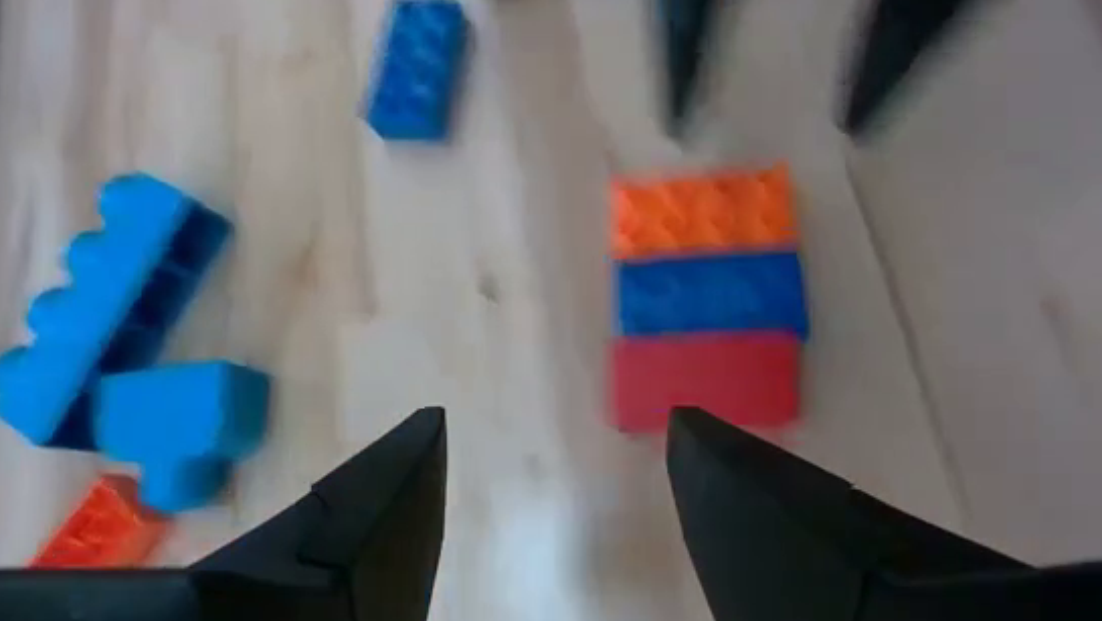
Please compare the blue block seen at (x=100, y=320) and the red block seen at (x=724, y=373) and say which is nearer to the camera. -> the red block
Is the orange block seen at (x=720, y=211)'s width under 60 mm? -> yes
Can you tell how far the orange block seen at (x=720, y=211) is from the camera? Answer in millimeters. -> 237 mm
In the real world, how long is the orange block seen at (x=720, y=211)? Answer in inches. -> 2.5 in
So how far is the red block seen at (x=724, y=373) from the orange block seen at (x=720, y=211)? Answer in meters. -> 0.061 m
